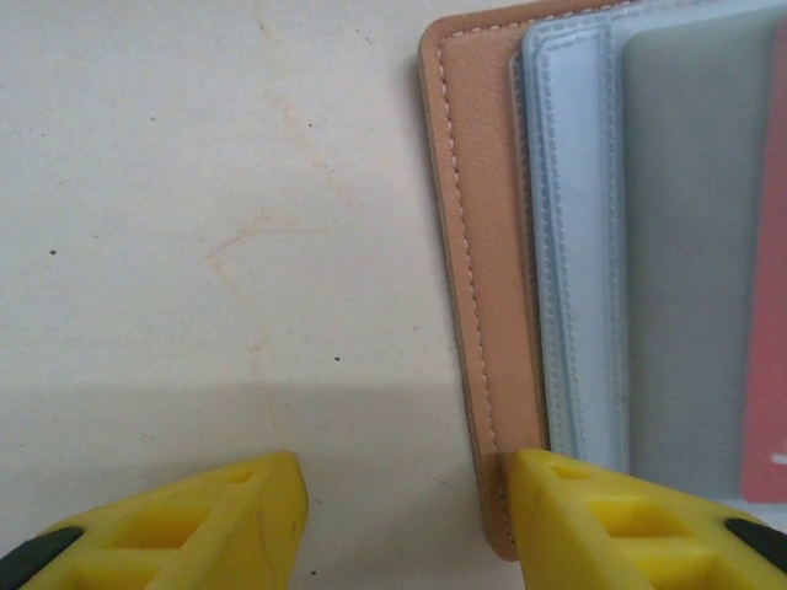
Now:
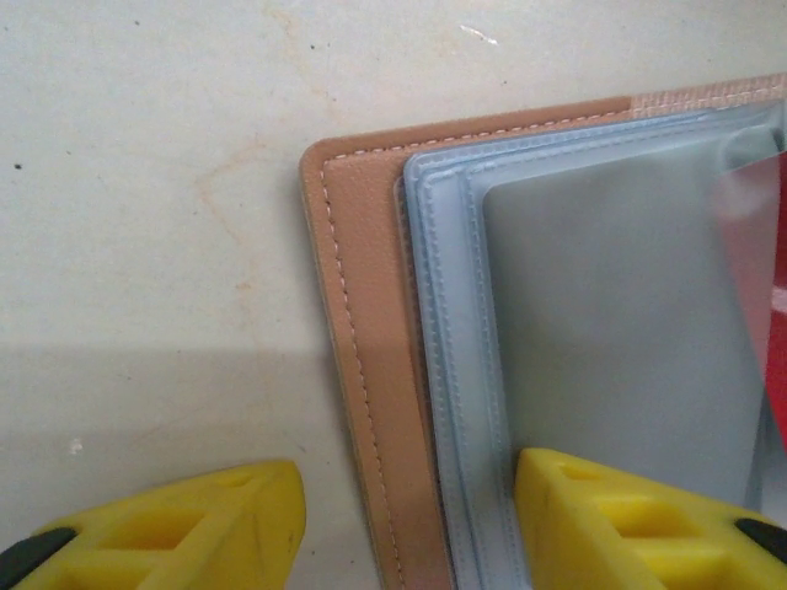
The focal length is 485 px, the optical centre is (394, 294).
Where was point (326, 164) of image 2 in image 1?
moved
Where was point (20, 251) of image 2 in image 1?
[55, 326]
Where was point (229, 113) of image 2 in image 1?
[237, 192]
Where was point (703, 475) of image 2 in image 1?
hidden
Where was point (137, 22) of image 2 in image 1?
[153, 119]
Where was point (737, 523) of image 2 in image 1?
on the gripper
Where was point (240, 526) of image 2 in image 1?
on the gripper
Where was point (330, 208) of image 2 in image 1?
moved
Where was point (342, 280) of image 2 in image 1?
moved
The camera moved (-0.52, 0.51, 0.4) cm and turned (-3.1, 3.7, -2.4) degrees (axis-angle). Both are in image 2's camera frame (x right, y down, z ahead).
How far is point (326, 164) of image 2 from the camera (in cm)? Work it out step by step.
In image 1: it moved, so can't triangulate
Estimated depth ≈ 7.7 cm
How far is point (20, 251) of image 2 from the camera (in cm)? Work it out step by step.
In image 1: (55, 326)
Lens distortion: small
With the camera's turn undone = (55, 326) rotated by (3.1, -3.7, 2.4) degrees = (6, 285)
Shift in y = 285 − 251 = 34 px
Pixels from centre = 285 − 294 = -9 px
Depth = (focal length × move down − pixels from centre × move ahead) ÷ shift = (485 × 0.51 − (-9) × 0.4) ÷ 34 = (247.35 − (-3.6)) ÷ 34 = 250.95 ÷ 34 = 7.4 cm
